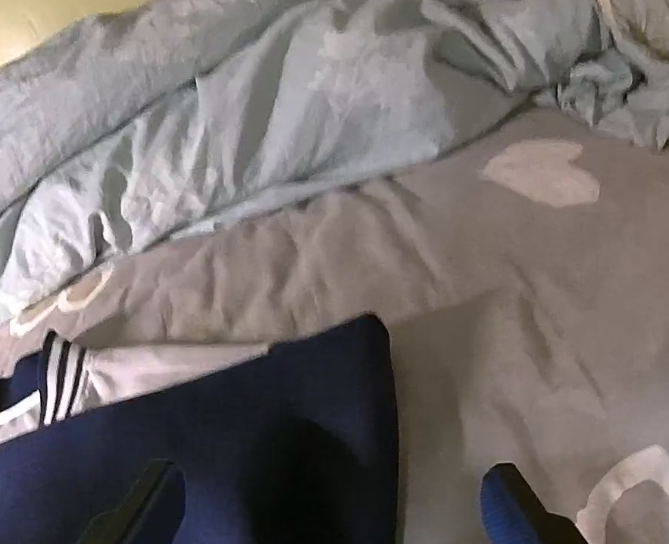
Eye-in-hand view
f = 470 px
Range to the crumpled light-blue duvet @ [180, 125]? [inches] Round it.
Maybe 17 in.
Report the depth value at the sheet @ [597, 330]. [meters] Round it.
Looks like 0.23 m.
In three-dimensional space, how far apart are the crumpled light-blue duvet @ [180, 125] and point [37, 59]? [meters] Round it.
It's about 0.25 m.
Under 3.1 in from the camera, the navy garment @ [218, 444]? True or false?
false
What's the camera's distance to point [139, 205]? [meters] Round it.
The depth is 0.42 m.
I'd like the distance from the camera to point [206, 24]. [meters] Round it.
Roughly 0.44 m.
